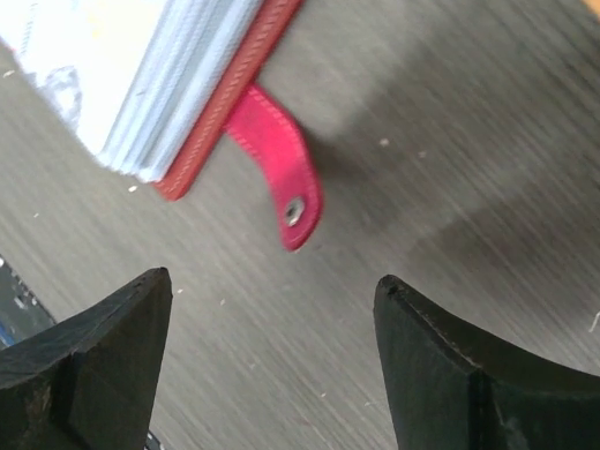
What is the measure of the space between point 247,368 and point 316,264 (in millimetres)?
72

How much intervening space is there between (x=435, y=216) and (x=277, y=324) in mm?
83

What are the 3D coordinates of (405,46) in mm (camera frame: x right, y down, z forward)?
(28, -48, 134)

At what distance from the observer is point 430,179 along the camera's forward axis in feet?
0.482

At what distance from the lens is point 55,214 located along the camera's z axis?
0.793 ft

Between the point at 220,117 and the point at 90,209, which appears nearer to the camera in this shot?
the point at 220,117

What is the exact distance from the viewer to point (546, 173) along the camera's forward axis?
132mm

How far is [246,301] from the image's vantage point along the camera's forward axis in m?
0.204

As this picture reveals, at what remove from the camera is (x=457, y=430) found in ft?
0.273

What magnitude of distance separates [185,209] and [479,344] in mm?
136

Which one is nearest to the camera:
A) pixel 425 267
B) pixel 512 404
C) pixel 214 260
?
pixel 512 404

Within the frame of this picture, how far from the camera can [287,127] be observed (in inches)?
6.17

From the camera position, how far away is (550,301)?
146 millimetres

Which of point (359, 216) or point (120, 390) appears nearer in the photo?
point (120, 390)

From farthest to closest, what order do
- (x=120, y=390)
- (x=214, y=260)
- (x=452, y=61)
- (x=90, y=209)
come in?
1. (x=90, y=209)
2. (x=214, y=260)
3. (x=452, y=61)
4. (x=120, y=390)

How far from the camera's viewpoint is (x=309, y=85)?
15.2 cm

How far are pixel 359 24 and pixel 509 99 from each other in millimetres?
45

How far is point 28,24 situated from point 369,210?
0.139m

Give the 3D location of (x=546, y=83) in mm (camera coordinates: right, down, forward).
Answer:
(60, -35, 123)

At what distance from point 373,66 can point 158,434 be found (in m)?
0.241

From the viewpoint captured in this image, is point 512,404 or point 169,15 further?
point 169,15

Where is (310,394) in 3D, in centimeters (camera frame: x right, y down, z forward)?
(0.4, 7.1, 20.9)

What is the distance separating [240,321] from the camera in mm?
211
